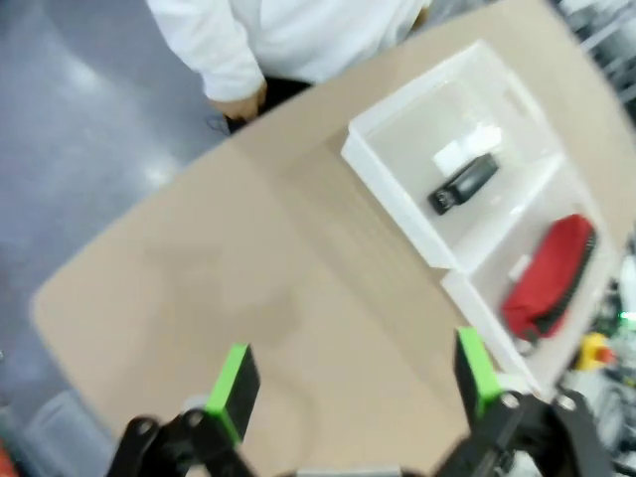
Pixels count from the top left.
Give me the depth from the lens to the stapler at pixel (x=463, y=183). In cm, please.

Its depth is about 44 centimeters.

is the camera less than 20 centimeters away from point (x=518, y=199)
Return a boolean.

false

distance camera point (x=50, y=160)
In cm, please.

Close to 117 centimeters.

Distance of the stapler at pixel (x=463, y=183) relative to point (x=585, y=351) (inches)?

It comes to 22 inches.

